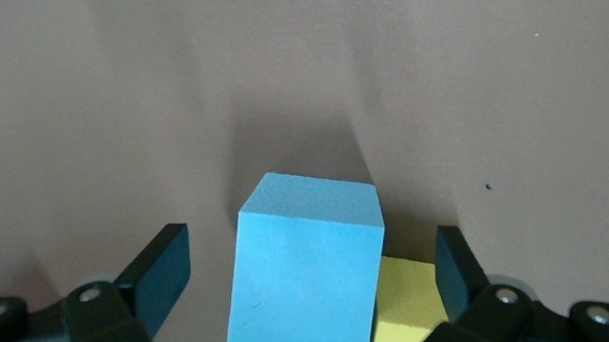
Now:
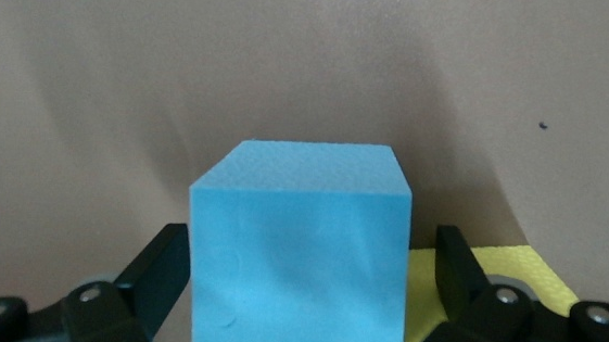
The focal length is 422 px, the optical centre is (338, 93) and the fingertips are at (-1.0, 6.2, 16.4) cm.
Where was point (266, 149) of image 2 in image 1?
[284, 182]
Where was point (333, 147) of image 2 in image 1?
[332, 183]
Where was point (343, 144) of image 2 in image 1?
[340, 181]
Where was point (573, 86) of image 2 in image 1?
[513, 160]
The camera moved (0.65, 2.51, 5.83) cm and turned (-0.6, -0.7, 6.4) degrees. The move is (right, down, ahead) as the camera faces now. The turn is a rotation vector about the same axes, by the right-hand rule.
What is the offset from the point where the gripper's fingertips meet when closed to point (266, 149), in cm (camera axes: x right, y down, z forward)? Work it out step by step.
In image 1: (284, 182)
Lens distortion: small
Corrected for the turn = (284, 182) rotated by (0.6, 0.7, -6.4) degrees = (299, 182)
Shift in x = 299 - 266 = 33 px
Pixels from centre = 299 - 338 = -39 px
Depth = (focal length × move right - pixels from centre × move ahead) / shift = (422 × 0.65 - (-39) × 5.83) / 33 = (274.3 - (-227.37)) / 33 = 501.67 / 33 = 15.2 cm
Right of the camera = (x - centre x) × depth / focal length = (266 - 338) × 15.2 / 422 = -2.6 cm
Down from the camera = (y - centre y) × depth / focal length = (149 - 93) × 15.2 / 422 = 2.0 cm
From the fingertips = (right, down, depth) - fingertips = (-2.6, 2.0, 15.2) - (-1.0, 6.2, 16.4) = (-1.6, -4.2, -1.2) cm
Between the fingers? no
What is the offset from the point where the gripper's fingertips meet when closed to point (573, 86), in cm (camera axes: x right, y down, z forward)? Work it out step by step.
In image 1: (513, 160)
Lens distortion: small
Corrected for the turn = (513, 160) rotated by (0.6, 0.7, -6.4) degrees = (525, 136)
Shift in y = 136 - 86 = 50 px
Pixels from centre = 136 - 93 = 43 px
Depth = (focal length × move down - pixels from centre × move ahead) / shift = (422 × 2.51 - 43 × 5.83) / 50 = (1059.22 - 250.69) / 50 = 808.53 / 50 = 16.2 cm
Right of the camera = (x - centre x) × depth / focal length = (573 - 338) × 16.2 / 422 = 9.0 cm
Down from the camera = (y - centre y) × depth / focal length = (86 - 93) × 16.2 / 422 = -0.3 cm
From the fingertips = (right, down, depth) - fingertips = (9.0, -0.3, 16.2) - (-1.0, 6.2, 16.4) = (10.0, -6.5, -0.2) cm
Between the fingers? no
